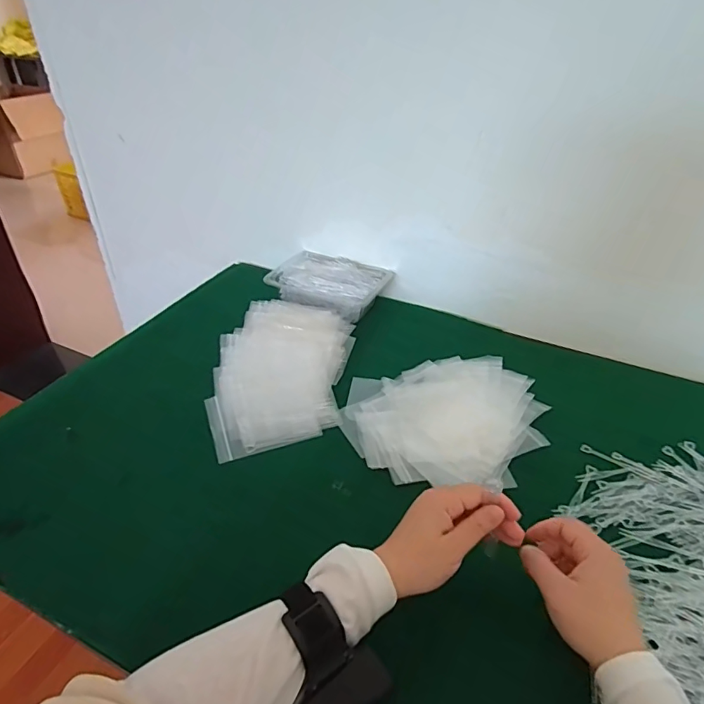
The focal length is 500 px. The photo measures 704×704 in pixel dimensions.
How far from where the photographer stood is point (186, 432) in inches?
23.97

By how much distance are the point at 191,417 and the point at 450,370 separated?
33.4 cm

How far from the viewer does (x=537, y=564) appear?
39.8cm

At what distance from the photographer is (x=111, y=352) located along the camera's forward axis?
0.671m

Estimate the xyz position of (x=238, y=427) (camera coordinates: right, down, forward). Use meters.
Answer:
(-0.132, 0.088, 0.576)

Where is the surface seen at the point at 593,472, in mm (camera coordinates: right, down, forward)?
(265, 132, 545)

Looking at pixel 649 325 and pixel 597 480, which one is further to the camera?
pixel 649 325

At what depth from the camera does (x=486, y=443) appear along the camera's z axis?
1.829 ft

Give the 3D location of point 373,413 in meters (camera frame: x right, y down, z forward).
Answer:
(0.026, 0.074, 0.596)

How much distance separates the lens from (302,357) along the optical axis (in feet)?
2.086

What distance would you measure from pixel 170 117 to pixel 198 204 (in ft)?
0.493

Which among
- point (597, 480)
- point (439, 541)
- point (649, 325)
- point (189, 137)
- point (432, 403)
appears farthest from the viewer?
point (189, 137)

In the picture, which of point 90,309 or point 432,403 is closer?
point 432,403

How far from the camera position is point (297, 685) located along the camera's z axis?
1.132 feet

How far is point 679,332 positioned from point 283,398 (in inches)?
21.54

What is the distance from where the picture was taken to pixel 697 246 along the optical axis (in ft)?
2.225

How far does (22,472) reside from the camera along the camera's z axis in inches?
21.17

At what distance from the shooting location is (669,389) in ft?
2.173

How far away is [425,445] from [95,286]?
1.825m

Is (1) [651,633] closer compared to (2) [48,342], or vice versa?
(1) [651,633]

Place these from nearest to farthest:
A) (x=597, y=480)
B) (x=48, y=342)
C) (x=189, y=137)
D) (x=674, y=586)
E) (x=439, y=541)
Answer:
1. (x=439, y=541)
2. (x=674, y=586)
3. (x=597, y=480)
4. (x=189, y=137)
5. (x=48, y=342)

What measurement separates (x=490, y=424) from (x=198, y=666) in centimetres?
37.7

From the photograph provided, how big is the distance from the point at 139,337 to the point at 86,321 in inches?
57.56
